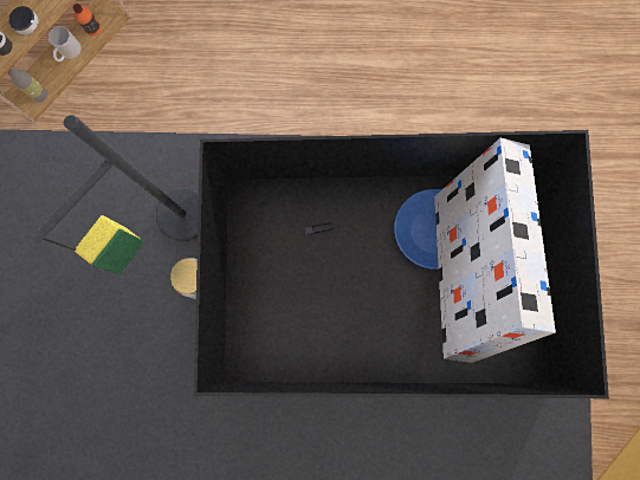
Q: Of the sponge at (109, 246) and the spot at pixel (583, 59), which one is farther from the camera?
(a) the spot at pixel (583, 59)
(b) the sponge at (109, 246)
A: a
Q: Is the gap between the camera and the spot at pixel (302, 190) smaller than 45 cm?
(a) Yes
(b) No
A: b
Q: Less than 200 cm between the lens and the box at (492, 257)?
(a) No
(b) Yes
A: b
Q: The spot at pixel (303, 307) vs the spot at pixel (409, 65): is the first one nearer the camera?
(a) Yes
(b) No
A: a
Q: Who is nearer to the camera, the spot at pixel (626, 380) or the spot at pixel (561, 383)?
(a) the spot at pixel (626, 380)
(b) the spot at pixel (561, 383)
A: b
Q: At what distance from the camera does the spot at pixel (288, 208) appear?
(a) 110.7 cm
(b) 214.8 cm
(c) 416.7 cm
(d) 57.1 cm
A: a
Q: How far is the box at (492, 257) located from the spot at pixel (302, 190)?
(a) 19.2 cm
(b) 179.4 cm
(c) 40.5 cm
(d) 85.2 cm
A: c
